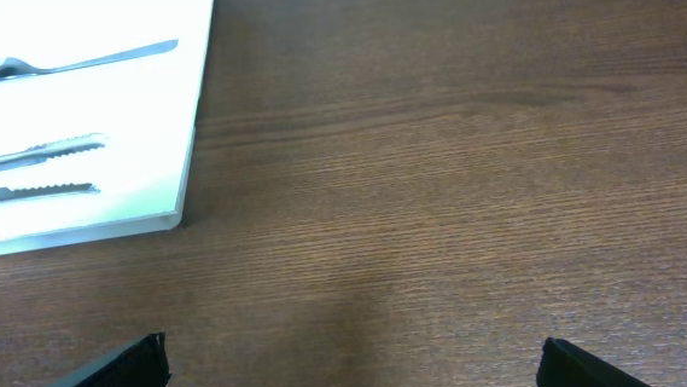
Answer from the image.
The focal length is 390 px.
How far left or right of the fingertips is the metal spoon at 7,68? Left 31.3 cm
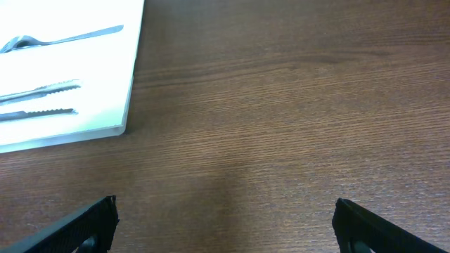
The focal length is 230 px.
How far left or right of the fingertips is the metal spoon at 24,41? Left 31.4 cm
